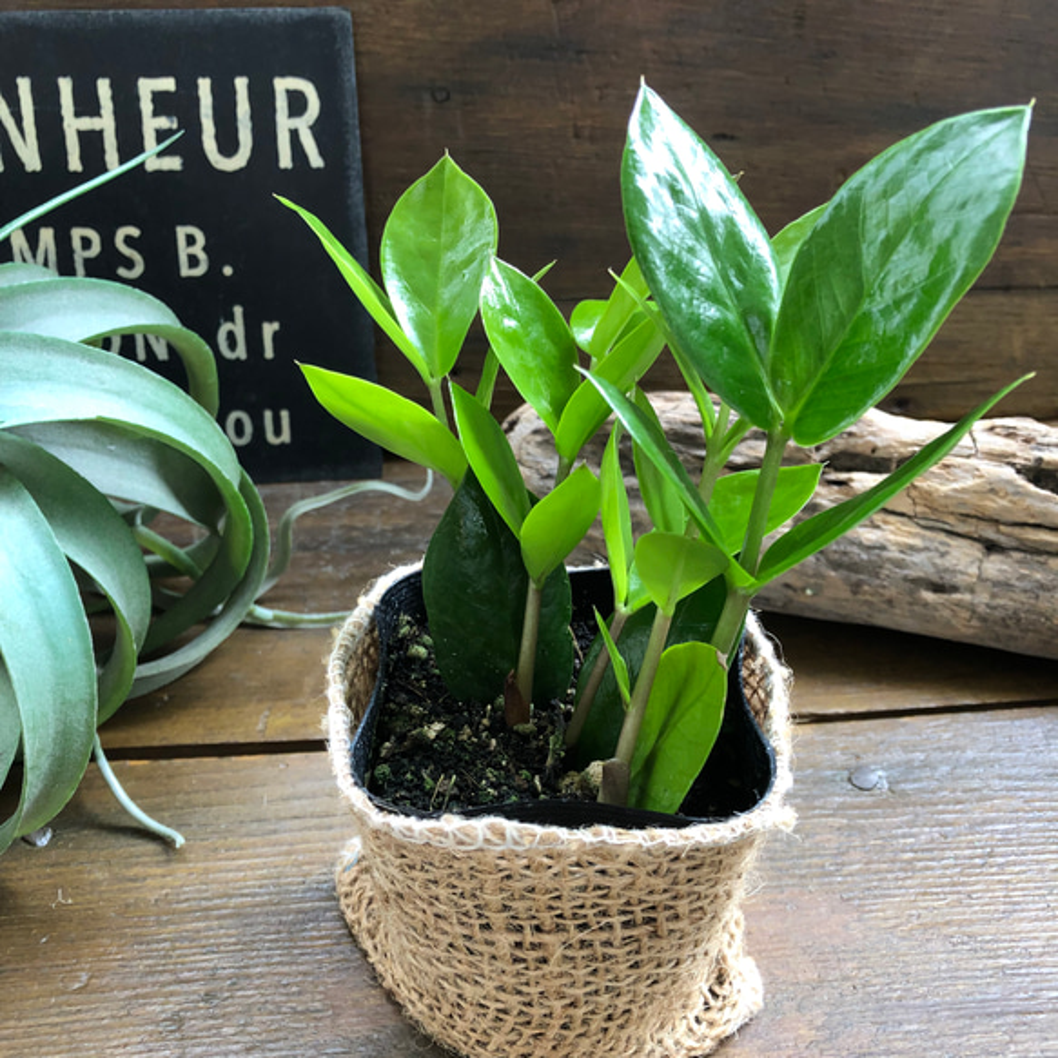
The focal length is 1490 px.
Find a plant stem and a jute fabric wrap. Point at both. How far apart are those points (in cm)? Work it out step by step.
Plant stem: pixel (643, 686), depth ≈ 32.5 cm
Jute fabric wrap: pixel (554, 902), depth ≈ 32.5 cm
Offset in the image plane ≈ 5.1 cm
Depth offset = 32.5 - 32.5 = 0.0 cm
Total distance = √(offset in the image plane² + depth offset²) = √(5.1² + 0.0²) = 5.1 cm
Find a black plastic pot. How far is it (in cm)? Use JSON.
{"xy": [706, 797], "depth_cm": 36.1}
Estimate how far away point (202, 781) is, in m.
0.47
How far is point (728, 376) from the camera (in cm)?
28.4
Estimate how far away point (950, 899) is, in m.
0.43
